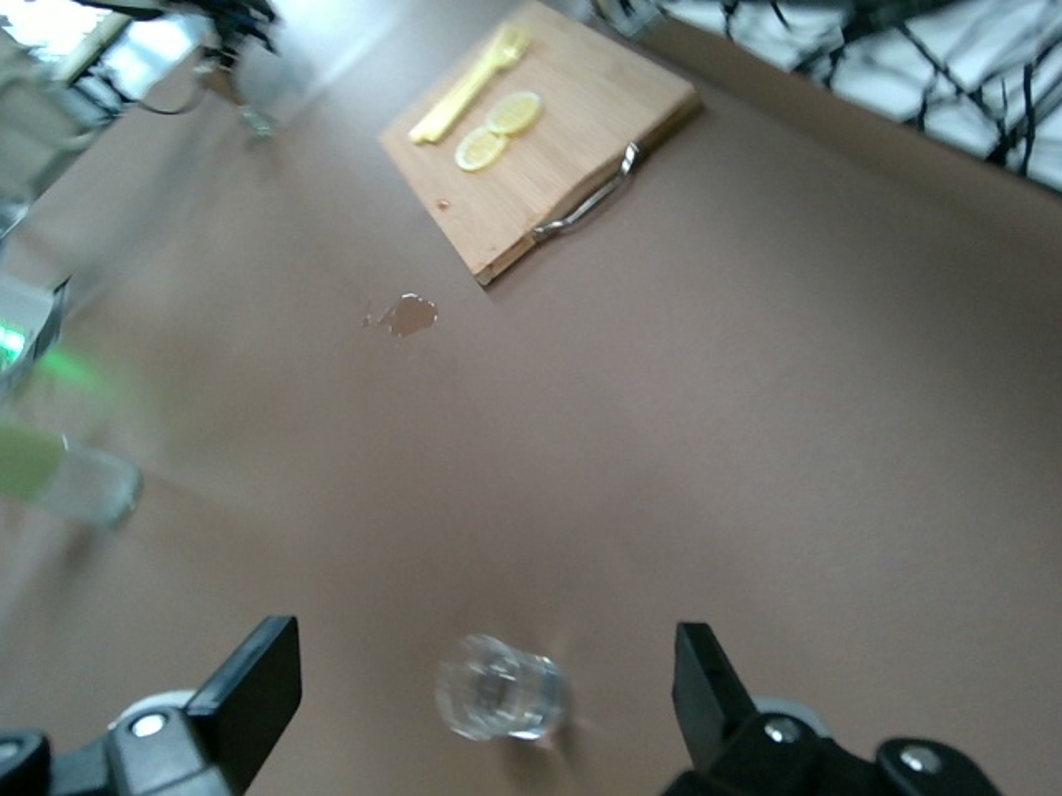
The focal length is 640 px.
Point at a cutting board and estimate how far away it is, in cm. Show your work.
Pixel: (609, 98)
Endpoints: (426, 210), (623, 47)
Apparent span = √((623 − 426)² + (210 − 47)²) = 256 px
Physical span ≈ 24.0 cm
Distance from the camera = focal length × physical span / apparent span = 640 × 24.0 / 256 = 60.0 cm
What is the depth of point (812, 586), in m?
0.326
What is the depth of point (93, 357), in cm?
93.8
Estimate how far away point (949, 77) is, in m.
0.422
